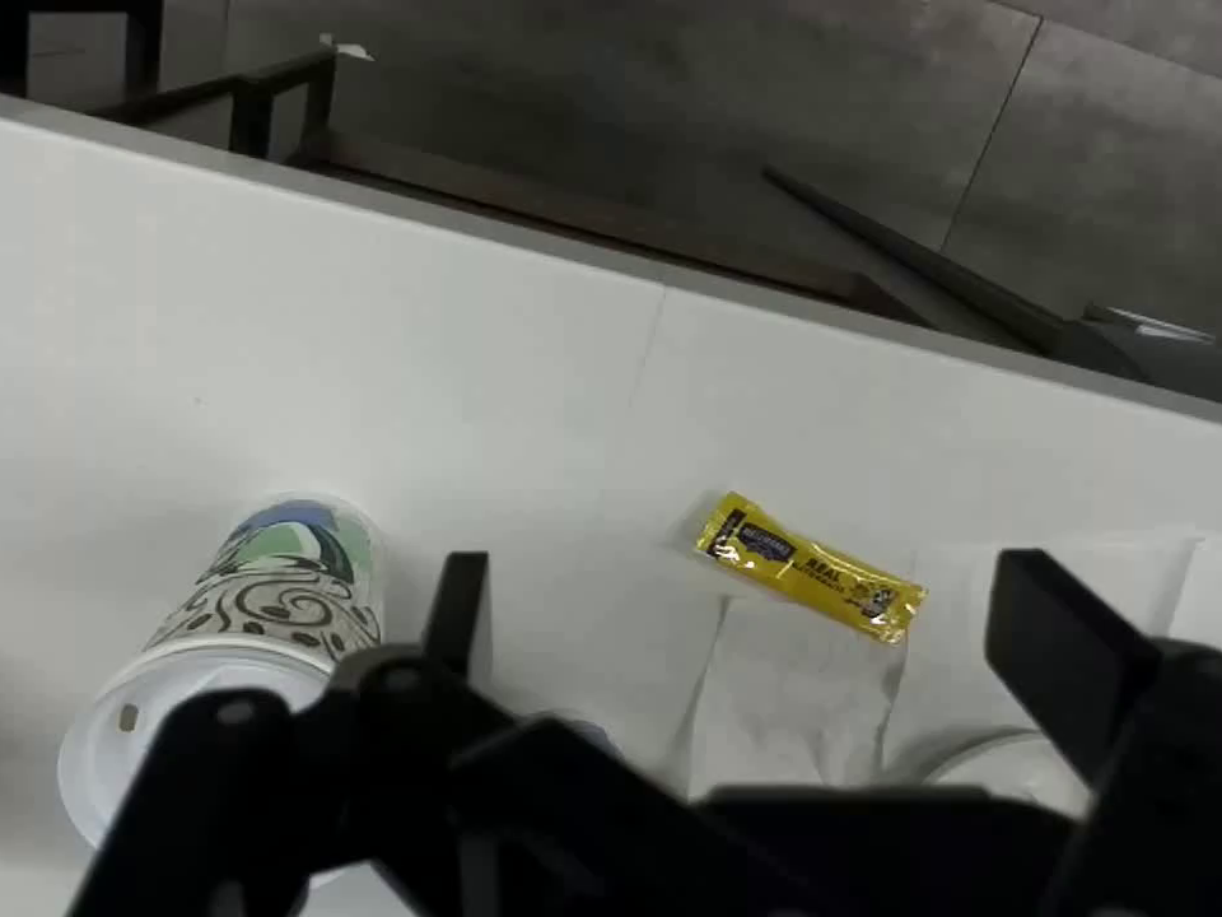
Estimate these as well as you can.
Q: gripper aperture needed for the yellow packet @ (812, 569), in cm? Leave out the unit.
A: 2.7
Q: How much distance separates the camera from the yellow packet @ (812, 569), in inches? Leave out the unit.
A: 15.2
